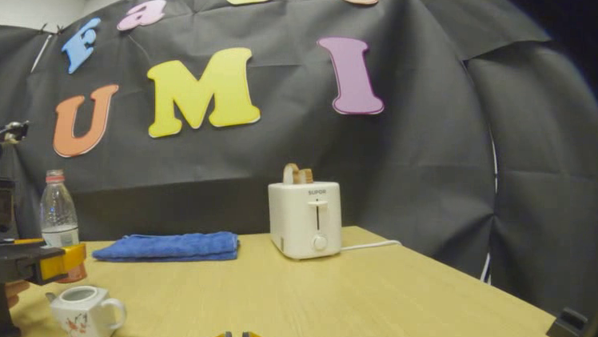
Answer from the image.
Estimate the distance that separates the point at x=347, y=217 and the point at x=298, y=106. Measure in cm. 39.2
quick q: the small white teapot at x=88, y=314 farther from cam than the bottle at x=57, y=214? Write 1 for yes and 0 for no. 0
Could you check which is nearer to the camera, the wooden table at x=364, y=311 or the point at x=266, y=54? wooden table at x=364, y=311
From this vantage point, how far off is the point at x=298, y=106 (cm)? 73.4
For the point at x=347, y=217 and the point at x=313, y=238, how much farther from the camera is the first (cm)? 27.3
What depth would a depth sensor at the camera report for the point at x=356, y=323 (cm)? 23.1
